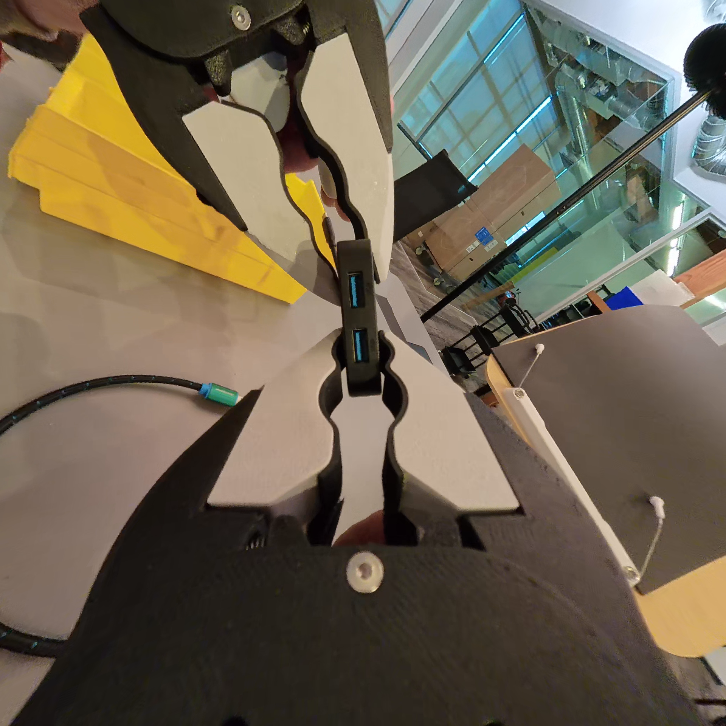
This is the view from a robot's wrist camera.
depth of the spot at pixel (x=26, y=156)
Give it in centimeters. 23.8 cm.
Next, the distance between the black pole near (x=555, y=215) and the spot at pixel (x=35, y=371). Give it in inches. 79.3 in.
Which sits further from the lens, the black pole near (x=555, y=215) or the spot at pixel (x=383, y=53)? The black pole near (x=555, y=215).
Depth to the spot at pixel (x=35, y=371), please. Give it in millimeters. 212 mm.
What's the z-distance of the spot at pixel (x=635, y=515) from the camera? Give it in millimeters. 317 mm.
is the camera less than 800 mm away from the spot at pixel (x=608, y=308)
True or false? False.
